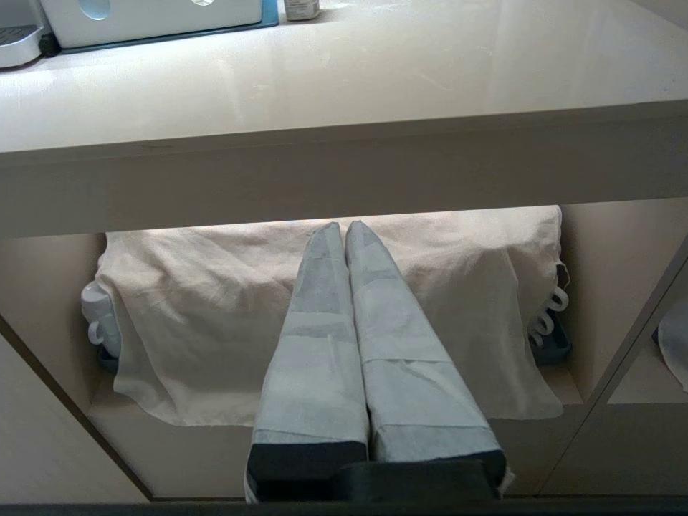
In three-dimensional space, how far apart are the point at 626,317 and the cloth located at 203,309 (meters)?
roughly 0.598 m
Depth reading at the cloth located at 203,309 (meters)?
roughly 0.736 m
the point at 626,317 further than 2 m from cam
no
